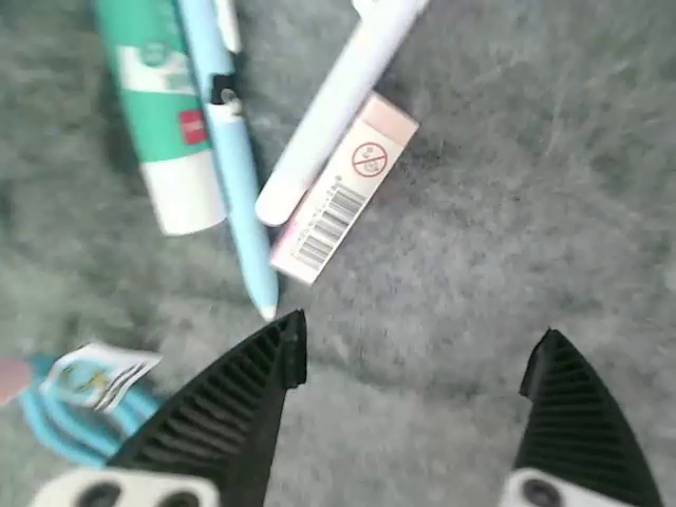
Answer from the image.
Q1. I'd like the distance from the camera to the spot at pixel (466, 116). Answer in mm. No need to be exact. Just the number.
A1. 148

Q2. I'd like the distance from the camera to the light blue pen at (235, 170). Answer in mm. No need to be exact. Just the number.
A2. 142

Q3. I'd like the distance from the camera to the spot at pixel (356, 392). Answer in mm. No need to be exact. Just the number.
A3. 188

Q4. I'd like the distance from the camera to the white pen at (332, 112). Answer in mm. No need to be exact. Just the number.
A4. 137

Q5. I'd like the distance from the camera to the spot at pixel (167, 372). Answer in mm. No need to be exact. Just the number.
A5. 186

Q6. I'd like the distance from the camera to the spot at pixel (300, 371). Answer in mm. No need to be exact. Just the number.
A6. 120

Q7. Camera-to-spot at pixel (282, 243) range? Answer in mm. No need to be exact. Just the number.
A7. 149

